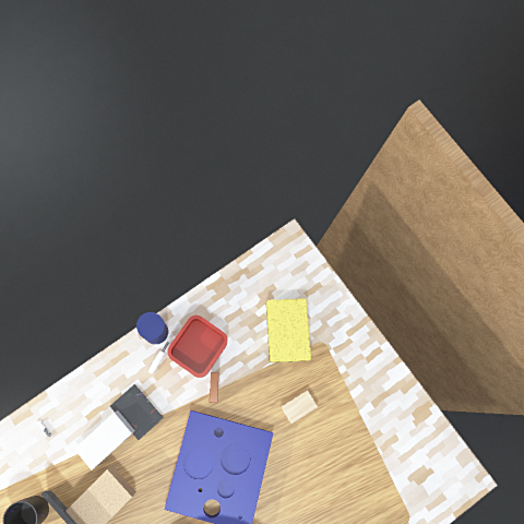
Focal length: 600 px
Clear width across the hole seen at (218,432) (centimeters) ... 1.4 centimeters
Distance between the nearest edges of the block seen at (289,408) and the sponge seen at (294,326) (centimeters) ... 4.4 centimeters
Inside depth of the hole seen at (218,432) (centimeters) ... 1.3 centimeters
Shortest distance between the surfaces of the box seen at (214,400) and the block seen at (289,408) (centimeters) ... 9.7 centimeters
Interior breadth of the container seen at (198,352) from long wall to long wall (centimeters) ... 6.0 centimeters
